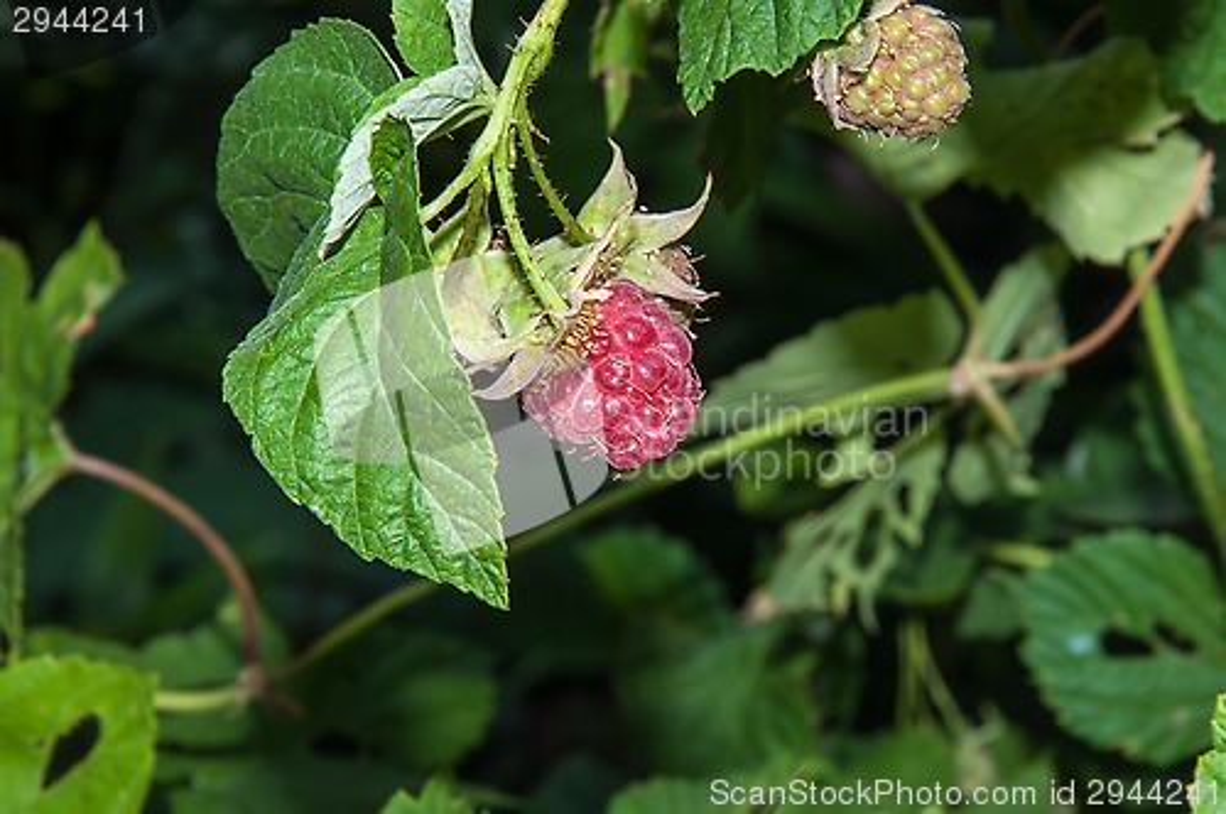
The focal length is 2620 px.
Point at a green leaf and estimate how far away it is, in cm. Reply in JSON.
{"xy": [376, 408], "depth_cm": 24.2}
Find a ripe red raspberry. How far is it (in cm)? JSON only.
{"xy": [621, 381], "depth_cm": 24.7}
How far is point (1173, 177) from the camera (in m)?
0.339
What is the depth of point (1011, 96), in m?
0.323
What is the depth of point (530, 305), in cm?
24.8
